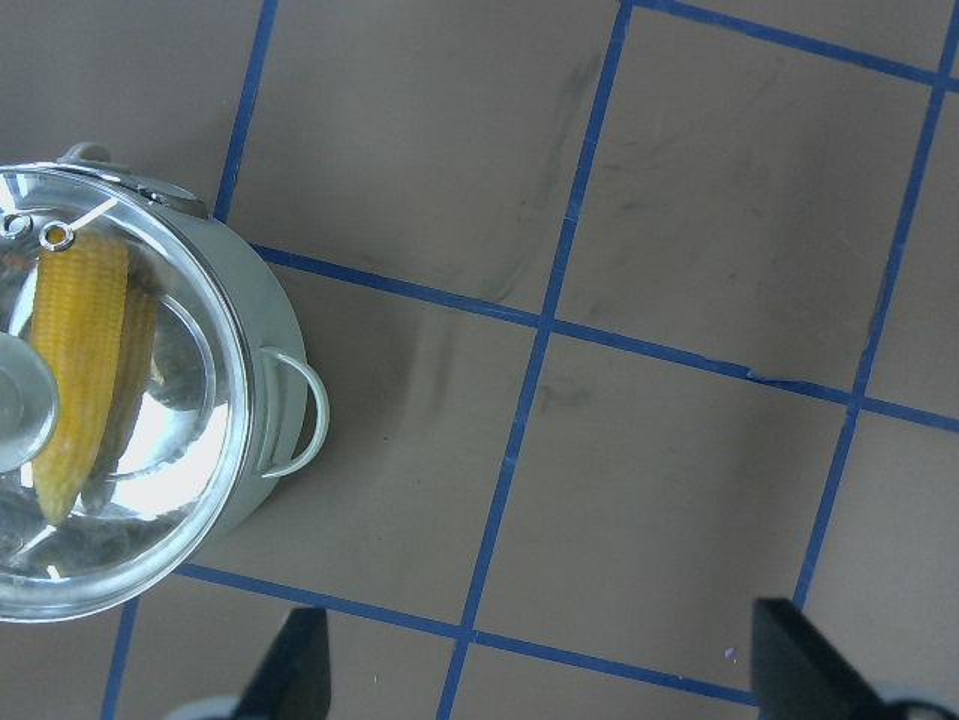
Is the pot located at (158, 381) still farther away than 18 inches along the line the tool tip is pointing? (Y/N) N
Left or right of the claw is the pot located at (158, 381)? left
